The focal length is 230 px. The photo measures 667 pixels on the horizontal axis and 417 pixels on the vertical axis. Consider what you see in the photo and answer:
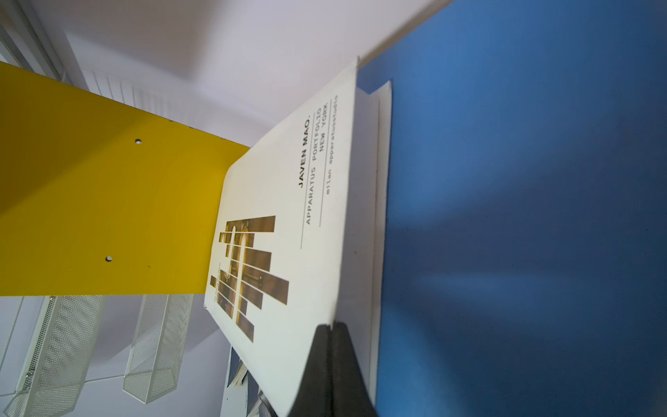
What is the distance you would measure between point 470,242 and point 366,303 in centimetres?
5.4

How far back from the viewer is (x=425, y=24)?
0.392ft

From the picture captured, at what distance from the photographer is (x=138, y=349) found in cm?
57.9

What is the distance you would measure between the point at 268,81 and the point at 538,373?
32.3cm

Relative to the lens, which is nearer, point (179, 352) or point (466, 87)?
point (466, 87)

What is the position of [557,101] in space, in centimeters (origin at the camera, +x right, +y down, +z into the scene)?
(7.0, -2.9, 7.2)

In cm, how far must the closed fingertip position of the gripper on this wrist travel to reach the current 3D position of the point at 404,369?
3.6

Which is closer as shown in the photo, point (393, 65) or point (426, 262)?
point (426, 262)

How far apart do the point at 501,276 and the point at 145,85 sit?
1.417 ft

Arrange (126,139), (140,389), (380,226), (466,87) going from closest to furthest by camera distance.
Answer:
(466,87) < (380,226) < (126,139) < (140,389)

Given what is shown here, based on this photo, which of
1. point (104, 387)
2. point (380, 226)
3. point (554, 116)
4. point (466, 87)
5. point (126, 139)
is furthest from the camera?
point (104, 387)

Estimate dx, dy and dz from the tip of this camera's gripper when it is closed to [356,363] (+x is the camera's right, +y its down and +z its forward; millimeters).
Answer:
(9, -5, -23)

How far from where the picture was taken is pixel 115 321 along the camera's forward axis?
57.2 cm

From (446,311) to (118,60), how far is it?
1.328 feet

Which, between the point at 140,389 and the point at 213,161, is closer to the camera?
the point at 213,161

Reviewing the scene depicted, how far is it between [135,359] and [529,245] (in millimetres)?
817

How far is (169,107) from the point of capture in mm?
367

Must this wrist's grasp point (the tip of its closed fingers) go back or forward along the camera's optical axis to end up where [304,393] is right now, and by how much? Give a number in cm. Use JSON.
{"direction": "back", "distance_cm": 3.3}

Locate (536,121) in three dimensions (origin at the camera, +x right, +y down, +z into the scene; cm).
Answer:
(6.7, -2.4, 7.5)

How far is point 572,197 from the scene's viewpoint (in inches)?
2.60

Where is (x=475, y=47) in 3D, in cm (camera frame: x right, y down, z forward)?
(5.9, -5.9, 9.5)

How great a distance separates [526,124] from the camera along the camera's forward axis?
3.04 inches

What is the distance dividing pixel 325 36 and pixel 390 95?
0.450 feet

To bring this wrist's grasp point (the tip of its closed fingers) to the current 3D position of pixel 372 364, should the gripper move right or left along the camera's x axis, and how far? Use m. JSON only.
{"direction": "right", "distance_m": 0.021}

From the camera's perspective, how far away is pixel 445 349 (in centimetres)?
8.7

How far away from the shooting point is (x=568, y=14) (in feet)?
0.24

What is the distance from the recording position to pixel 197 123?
0.41 metres
